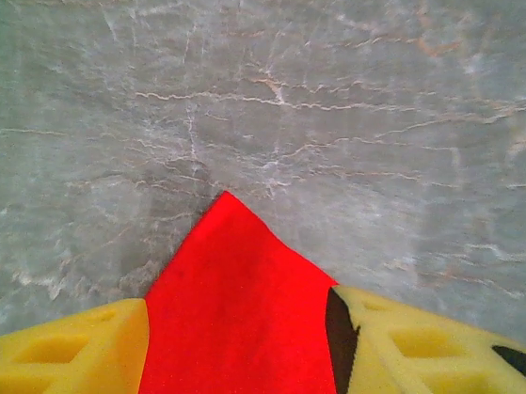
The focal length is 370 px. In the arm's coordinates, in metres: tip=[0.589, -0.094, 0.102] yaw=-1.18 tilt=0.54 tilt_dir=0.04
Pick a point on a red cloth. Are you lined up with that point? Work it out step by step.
Red cloth: pixel (237, 304)
Where the gripper would land: (203, 253)
Offset right in the image ~ 0.016 m
Offset up in the image ~ -0.025 m
Image right, in the arm's axes = (cos(yaw), sin(yaw)) = (cos(-1.18), sin(-1.18)) = (0.381, -0.925)
Image up, in the arm's axes = (-sin(yaw), cos(yaw)) = (0.925, 0.381)
Move = offset right * image right + offset up * image up = 0.016 * (0.381, -0.925) + (-0.025) * (0.925, 0.381) = (-0.017, -0.024) m
New position = tip + move = (0.589, -0.094) + (-0.017, -0.024) = (0.572, -0.118) m
Distance to move = sqrt((-0.017)**2 + (-0.024)**2) = 0.029 m
Lined up (within 0.02 m)? 0.029 >= 0.02, so no
